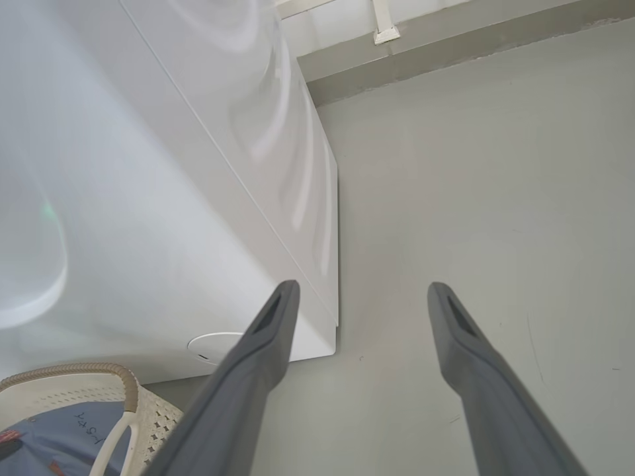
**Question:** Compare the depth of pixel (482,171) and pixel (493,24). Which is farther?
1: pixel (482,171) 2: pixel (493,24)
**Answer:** 2: pixel (493,24)

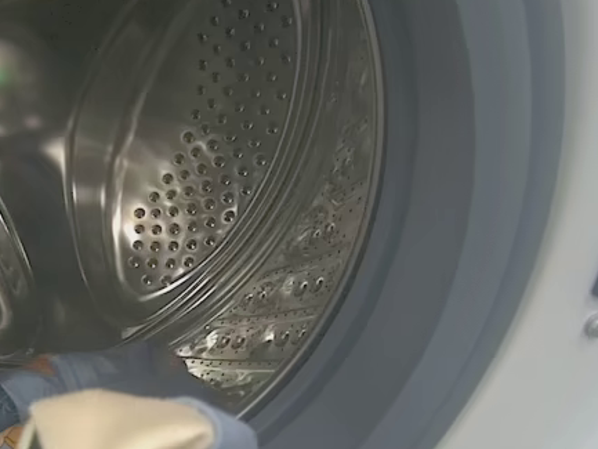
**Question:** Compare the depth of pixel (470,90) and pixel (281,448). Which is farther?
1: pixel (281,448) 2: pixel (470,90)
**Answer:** 1: pixel (281,448)

